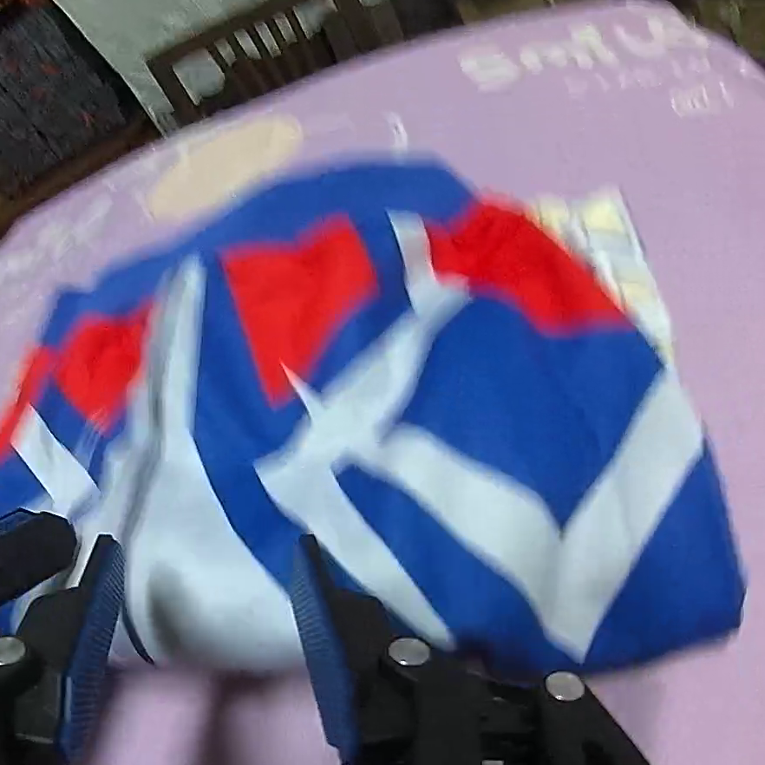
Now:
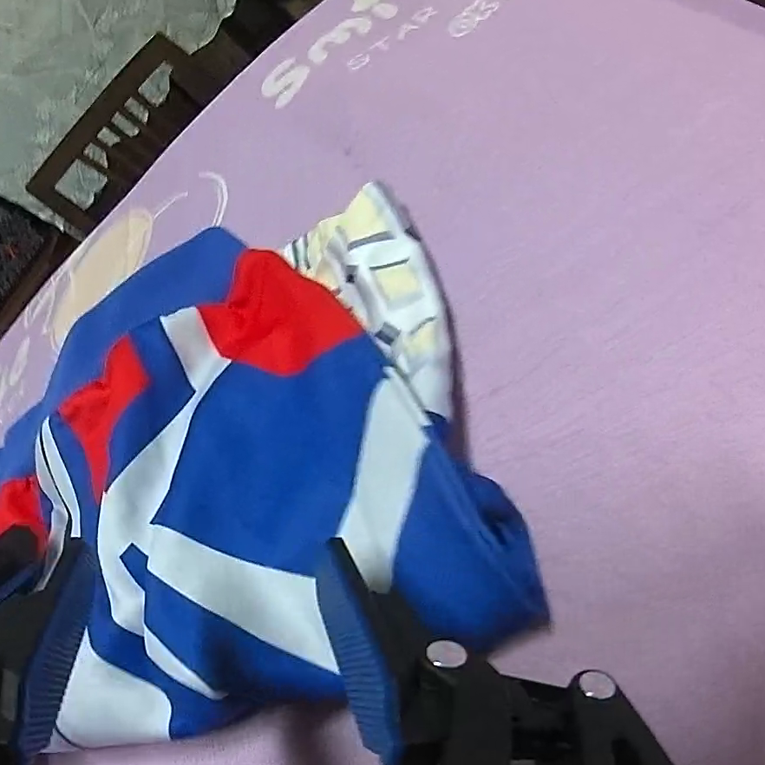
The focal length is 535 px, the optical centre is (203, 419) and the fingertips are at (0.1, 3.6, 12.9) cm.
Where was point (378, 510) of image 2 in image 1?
[636, 492]
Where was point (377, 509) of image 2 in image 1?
[635, 491]
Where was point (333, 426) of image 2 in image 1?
[604, 392]
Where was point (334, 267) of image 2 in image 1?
[576, 247]
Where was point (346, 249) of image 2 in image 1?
[585, 236]
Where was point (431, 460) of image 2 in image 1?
[705, 462]
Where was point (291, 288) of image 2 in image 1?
[552, 247]
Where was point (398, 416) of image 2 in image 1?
[679, 410]
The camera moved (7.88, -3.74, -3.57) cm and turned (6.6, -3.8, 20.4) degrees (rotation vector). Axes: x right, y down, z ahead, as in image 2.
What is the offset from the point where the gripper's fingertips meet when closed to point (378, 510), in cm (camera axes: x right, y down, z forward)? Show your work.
Match in image 1: (636, 492)
Lens distortion: too large to triangulate
Estimated depth ~ 13.2 cm
Right of the camera ~ 4.5 cm
Down from the camera ~ 2.4 cm
Offset = (right, down, depth) - fingertips = (4.5, 2.4, 13.2) - (0.1, 3.6, 12.9) = (4.4, -1.2, 0.3) cm
Would closing now pinch that exact spot? maybe
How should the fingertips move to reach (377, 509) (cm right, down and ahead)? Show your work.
Match in image 1: (635, 491)
Lens distortion: too large to triangulate
Estimated depth ~ 13.2 cm
Right of the camera ~ 4.5 cm
Down from the camera ~ 2.3 cm
Offset = (right, down, depth) - fingertips = (4.5, 2.3, 13.2) - (0.1, 3.6, 12.9) = (4.4, -1.3, 0.3) cm
Would closing now pinch that exact spot? maybe
